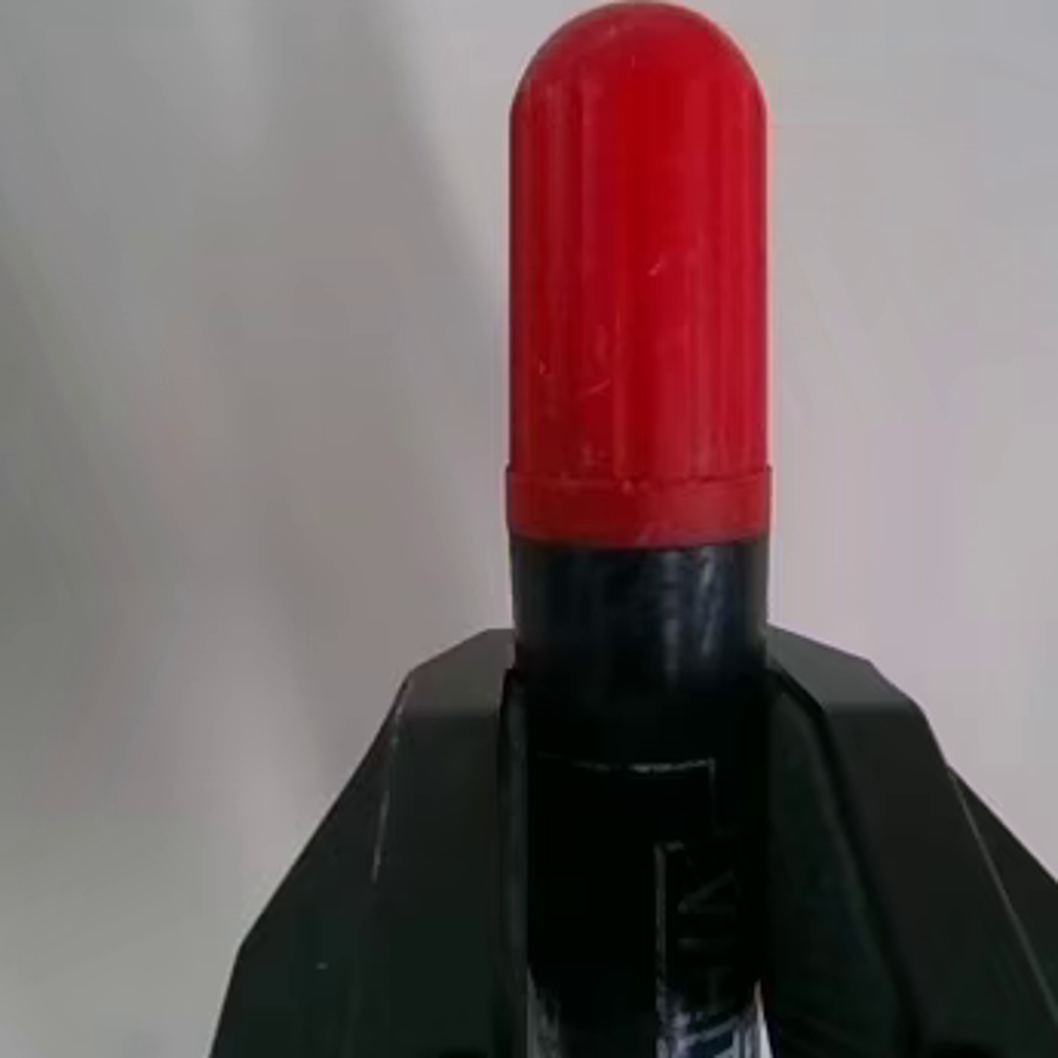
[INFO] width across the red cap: 16 mm.
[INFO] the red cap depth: 74 mm.
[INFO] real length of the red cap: 33 mm.
